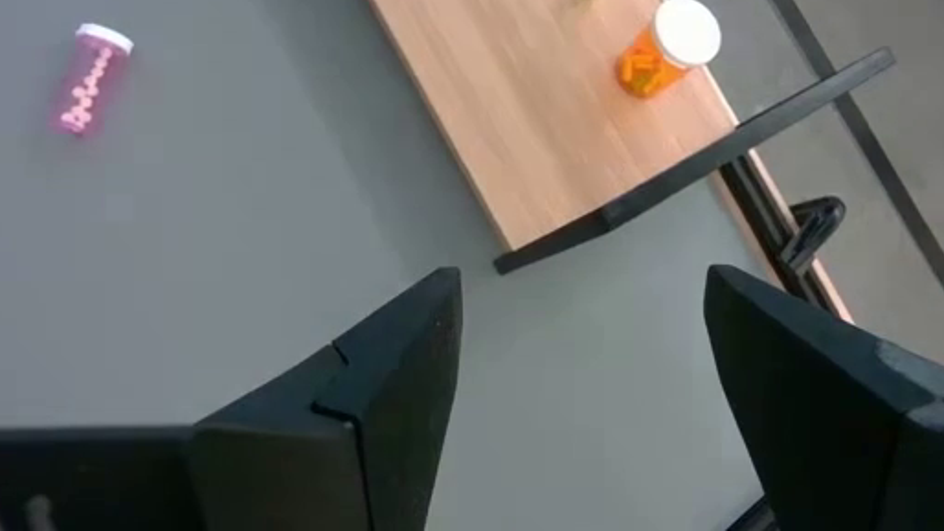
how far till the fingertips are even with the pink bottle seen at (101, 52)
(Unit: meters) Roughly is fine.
0.27 meters
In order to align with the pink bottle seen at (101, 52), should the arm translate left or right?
left
